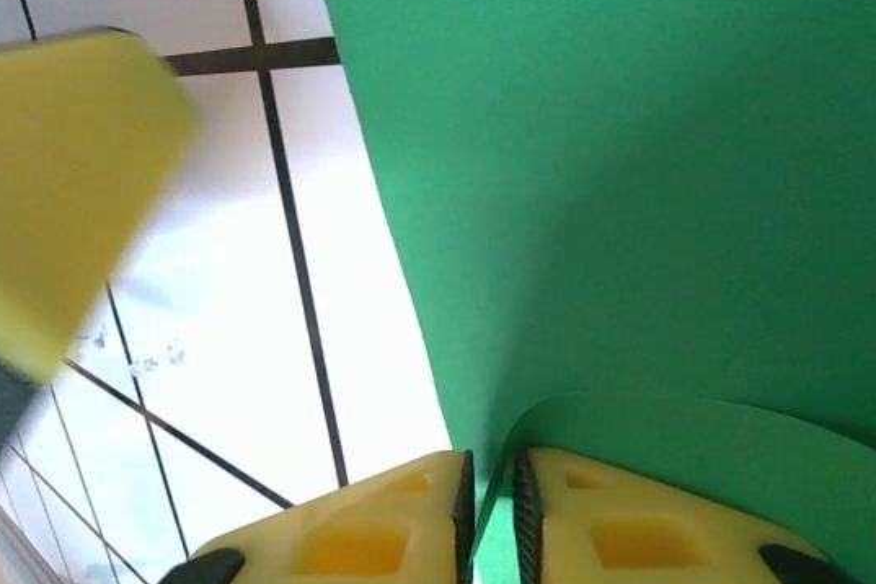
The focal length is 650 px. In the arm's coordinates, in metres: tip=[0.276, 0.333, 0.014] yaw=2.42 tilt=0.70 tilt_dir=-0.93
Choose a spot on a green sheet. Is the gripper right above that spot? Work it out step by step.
Green sheet: pixel (679, 93)
Where the gripper would land: (503, 477)
Error right in the picture ≈ 0.023 m
Error up in the picture ≈ 0.056 m
Picture right, in the arm's axes = (cos(yaw), sin(yaw)) = (cos(2.42), sin(2.42)) = (-0.751, 0.661)
Picture up, in the arm's axes = (-sin(yaw), cos(yaw)) = (-0.661, -0.751)
Move = error right * picture right + error up * picture up = 0.023 * (-0.751, 0.661) + 0.056 * (-0.661, -0.751) = (-0.054, -0.027) m
New position = tip + move = (0.276, 0.333) + (-0.054, -0.027) = (0.222, 0.306) m
Distance to move = sqrt((-0.054)^2 + (-0.027)^2) = 0.060 m
Lined up (within 0.02 m)? 0.060 >= 0.02, so no
